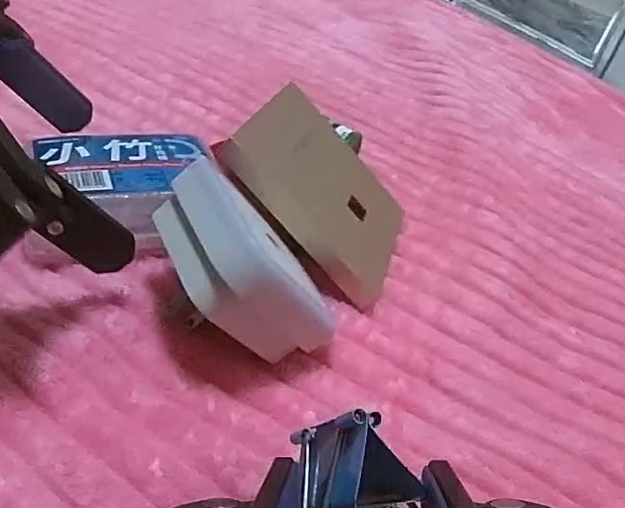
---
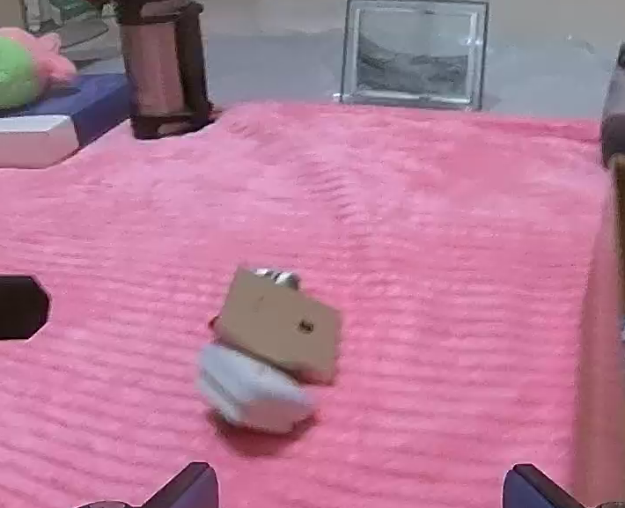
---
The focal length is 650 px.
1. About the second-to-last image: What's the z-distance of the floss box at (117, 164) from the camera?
approx. 25.4 centimetres
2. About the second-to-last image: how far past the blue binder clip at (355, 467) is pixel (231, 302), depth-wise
approx. 6.9 centimetres
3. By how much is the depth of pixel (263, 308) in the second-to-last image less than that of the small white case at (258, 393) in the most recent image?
17.5 centimetres
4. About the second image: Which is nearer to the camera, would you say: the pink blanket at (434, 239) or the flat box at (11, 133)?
the pink blanket
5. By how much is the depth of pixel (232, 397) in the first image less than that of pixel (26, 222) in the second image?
51.5 centimetres
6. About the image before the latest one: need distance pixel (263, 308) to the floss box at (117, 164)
approx. 9.6 centimetres
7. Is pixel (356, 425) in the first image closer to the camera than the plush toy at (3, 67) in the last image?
yes
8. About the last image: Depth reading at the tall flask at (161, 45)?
approx. 87.3 centimetres
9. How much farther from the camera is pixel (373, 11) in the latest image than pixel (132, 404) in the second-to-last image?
75.4 centimetres
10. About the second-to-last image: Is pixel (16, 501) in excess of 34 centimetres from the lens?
no
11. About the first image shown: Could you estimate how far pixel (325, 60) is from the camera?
approx. 47.7 centimetres
